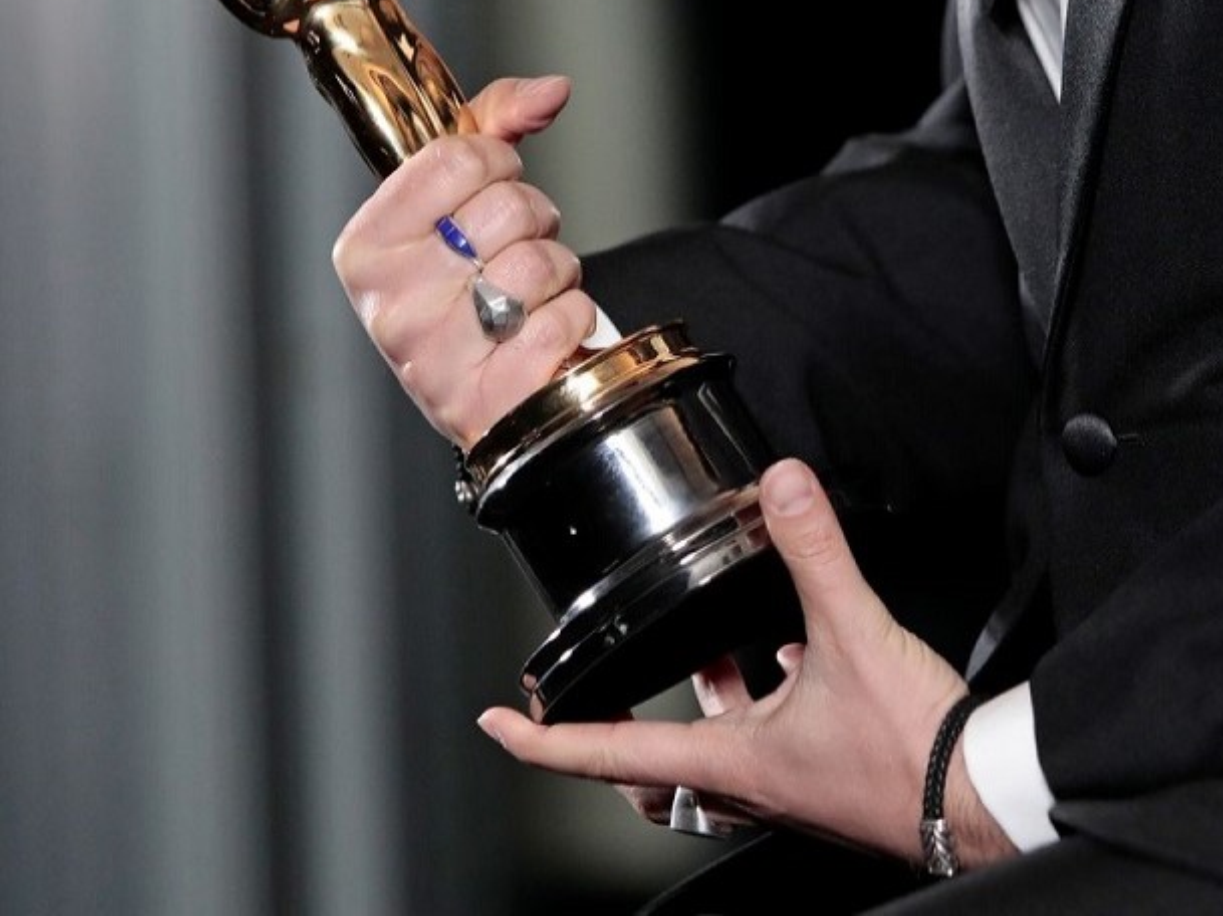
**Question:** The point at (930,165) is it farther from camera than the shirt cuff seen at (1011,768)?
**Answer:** yes

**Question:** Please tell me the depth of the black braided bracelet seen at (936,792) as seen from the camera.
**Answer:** 96.1 centimeters

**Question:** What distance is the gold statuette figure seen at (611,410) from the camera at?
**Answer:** 103.1 centimeters

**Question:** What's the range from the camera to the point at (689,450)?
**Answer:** 104.3 centimeters

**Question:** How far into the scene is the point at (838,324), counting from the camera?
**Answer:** 125.5 centimeters

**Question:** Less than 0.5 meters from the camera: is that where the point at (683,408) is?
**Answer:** no

